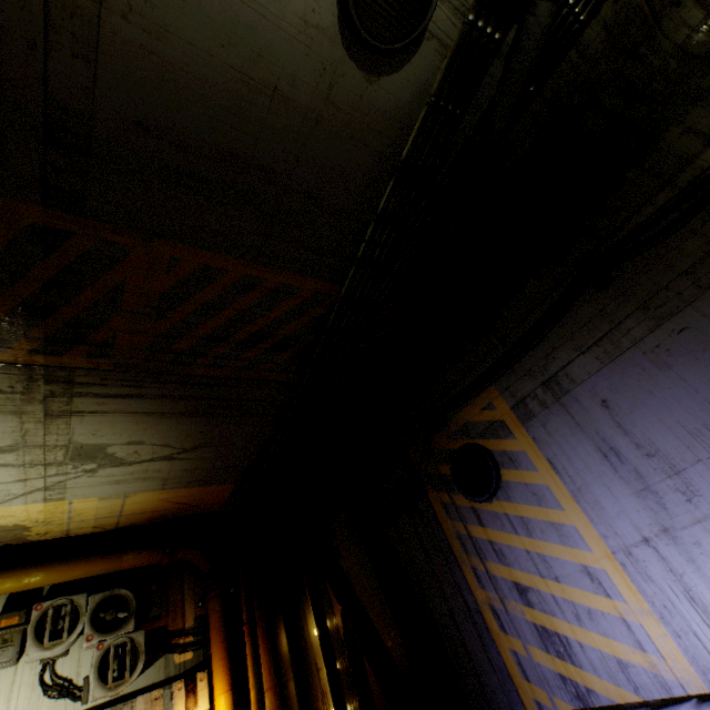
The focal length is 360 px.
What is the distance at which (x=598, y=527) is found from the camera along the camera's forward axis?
392 centimetres

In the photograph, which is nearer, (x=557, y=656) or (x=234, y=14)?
(x=234, y=14)

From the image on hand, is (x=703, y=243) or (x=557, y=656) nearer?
(x=703, y=243)

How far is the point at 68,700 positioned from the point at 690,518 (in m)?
10.0

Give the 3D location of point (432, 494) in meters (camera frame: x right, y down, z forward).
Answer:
(1.27, 2.29, 5.84)

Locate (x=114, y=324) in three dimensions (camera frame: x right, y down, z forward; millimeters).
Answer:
(-2812, -357, 4156)

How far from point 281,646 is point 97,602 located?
12.6 feet

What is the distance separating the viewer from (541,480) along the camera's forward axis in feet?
14.6

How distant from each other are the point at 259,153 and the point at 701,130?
174 inches

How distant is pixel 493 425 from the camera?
16.7 ft

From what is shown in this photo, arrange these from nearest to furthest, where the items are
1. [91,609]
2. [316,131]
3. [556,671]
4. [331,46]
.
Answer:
[331,46] < [316,131] < [556,671] < [91,609]

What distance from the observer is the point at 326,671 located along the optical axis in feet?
23.7

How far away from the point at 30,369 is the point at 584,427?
6.59 metres

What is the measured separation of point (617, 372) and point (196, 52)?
4.94 m

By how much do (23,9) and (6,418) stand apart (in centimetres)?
461

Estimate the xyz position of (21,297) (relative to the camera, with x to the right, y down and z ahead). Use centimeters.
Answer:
(-336, -58, 358)

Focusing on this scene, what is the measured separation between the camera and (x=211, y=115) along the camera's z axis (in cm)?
298

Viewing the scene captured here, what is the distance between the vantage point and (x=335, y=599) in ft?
25.1

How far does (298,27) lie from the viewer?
274cm

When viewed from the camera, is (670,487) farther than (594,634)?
No

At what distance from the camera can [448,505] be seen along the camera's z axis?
5551 mm

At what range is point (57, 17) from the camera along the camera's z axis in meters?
2.32

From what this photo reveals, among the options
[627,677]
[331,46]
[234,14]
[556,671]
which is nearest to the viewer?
[234,14]
